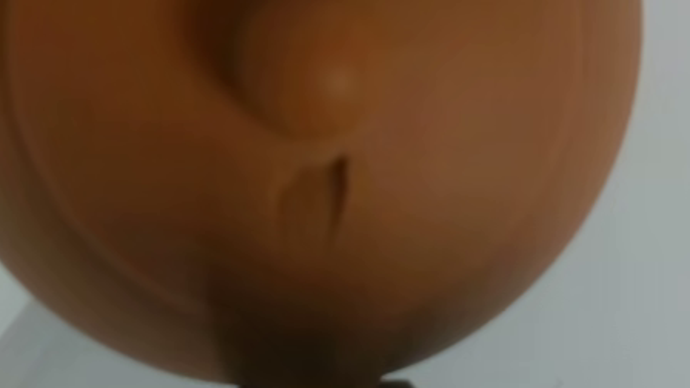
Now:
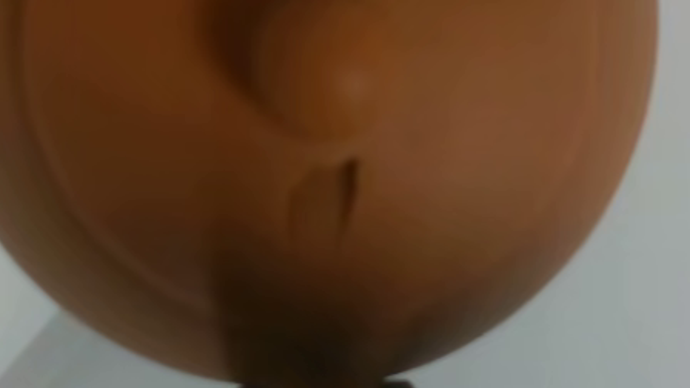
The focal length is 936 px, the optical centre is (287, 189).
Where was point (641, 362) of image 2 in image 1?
[579, 346]
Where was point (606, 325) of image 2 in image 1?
[544, 311]
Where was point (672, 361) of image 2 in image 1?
[608, 343]
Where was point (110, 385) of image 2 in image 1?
out of view
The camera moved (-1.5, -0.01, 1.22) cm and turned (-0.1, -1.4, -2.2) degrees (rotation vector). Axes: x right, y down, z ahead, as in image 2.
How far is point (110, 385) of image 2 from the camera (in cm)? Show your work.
Same point in image 1: out of view, so can't triangulate
Estimated depth ≈ 48.5 cm
